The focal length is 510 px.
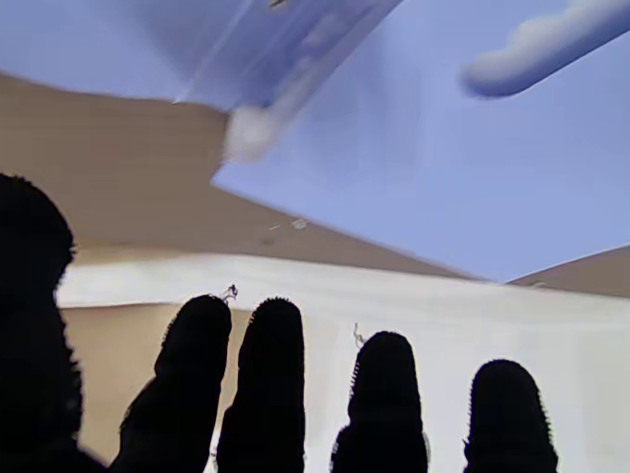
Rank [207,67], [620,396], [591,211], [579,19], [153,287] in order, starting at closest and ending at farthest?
1. [579,19]
2. [207,67]
3. [591,211]
4. [620,396]
5. [153,287]

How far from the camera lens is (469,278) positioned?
19.11 inches

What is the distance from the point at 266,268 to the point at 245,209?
0.101m

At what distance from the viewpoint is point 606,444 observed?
413 millimetres

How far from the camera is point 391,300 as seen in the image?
48.6cm

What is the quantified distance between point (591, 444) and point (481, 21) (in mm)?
354

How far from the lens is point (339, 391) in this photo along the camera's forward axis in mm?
452

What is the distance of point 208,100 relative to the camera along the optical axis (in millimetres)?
277

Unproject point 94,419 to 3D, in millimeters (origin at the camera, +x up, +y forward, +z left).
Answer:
(-186, 485, 224)

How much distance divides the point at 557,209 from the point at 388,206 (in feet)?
0.302

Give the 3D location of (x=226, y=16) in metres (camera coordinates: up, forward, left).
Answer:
(0.098, 0.224, 0.040)

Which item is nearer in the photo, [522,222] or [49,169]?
[522,222]

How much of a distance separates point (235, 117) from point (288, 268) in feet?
0.818

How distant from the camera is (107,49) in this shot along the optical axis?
245mm

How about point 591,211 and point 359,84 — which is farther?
point 591,211

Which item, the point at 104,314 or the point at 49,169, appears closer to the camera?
the point at 49,169

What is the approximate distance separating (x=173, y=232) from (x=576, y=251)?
36.2 cm

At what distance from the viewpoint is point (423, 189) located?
0.959 ft

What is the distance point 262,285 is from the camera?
51.6 cm

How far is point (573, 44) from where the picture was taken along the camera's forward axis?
205 mm

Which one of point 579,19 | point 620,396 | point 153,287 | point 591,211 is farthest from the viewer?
point 153,287

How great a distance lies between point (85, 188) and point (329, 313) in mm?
264

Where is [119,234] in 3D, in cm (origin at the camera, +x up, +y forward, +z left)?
(0.3, 56.4, 22.8)
